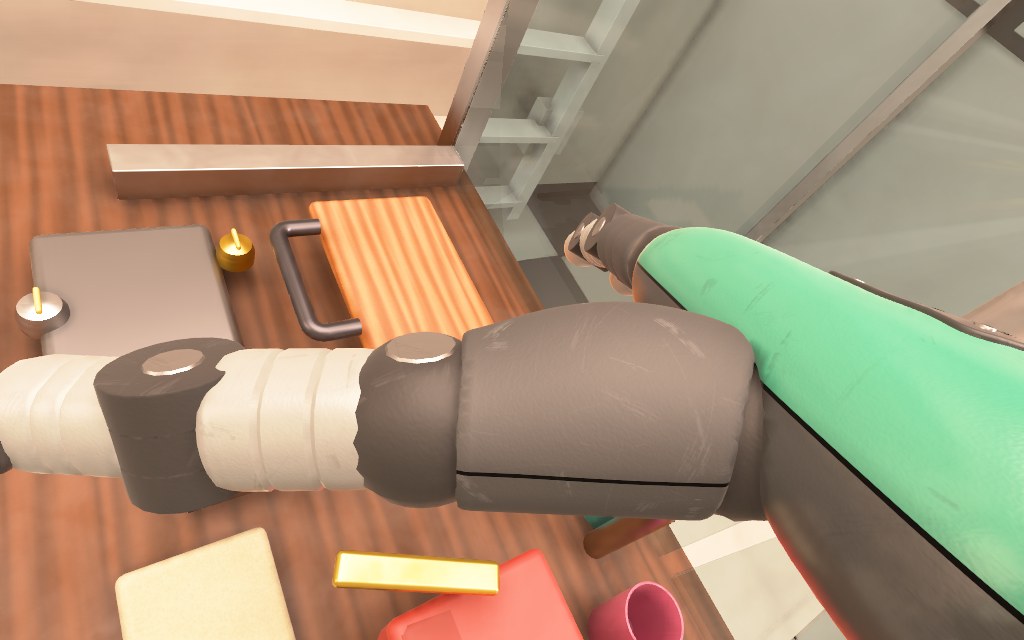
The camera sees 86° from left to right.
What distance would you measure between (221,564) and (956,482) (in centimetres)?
47.1

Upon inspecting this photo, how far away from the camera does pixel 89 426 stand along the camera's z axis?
0.090 metres

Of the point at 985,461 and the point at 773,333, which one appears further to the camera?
the point at 773,333

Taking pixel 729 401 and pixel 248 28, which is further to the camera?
pixel 248 28

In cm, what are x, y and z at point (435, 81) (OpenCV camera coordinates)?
(-21.2, -66.0, 153.3)

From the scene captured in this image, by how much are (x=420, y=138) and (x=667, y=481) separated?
2.649 ft

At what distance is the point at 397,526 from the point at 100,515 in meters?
0.223

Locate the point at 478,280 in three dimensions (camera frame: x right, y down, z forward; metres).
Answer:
(-0.042, -0.050, 0.702)

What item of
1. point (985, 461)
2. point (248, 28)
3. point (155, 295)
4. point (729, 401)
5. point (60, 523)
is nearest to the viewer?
point (985, 461)

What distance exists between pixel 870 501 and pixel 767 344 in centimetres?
3.0

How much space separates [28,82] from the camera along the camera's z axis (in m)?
1.096

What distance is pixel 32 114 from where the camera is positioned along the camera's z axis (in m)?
0.587

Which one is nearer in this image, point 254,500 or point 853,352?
point 853,352

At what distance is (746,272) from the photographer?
109 mm

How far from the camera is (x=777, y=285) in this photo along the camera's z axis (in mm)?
100

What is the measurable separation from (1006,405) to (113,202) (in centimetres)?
69.5

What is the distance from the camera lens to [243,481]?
0.092m

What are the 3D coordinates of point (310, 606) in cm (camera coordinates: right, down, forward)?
(-15.7, 22.3, 43.2)

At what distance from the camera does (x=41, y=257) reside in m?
0.465

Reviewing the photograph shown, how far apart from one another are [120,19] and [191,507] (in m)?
1.359

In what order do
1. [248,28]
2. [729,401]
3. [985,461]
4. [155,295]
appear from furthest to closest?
1. [248,28]
2. [155,295]
3. [729,401]
4. [985,461]

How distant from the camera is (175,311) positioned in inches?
19.02

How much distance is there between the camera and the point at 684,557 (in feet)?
1.928
